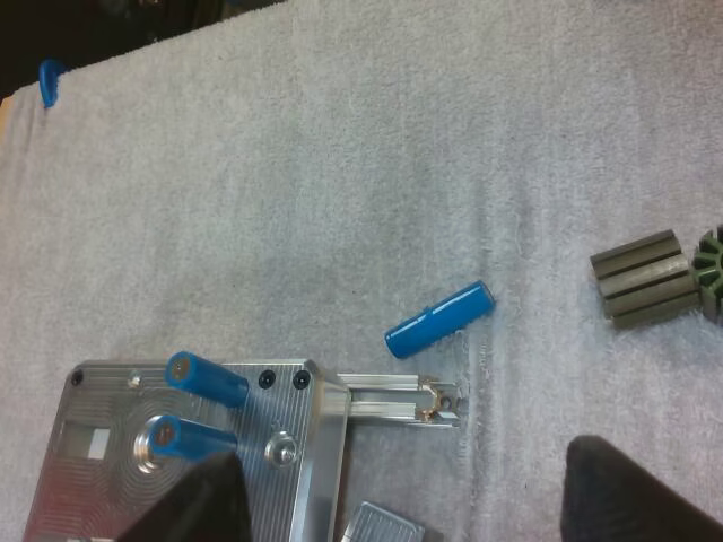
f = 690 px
the blue cylinder @ (x=472, y=302) width estimate:
1.7 centimeters.
the blue cylinder @ (x=472, y=302) maximum length:
6.6 centimeters.
the blue cylinder @ (x=472, y=302) vs the metal fixture @ (x=646, y=282) closest:
The metal fixture.
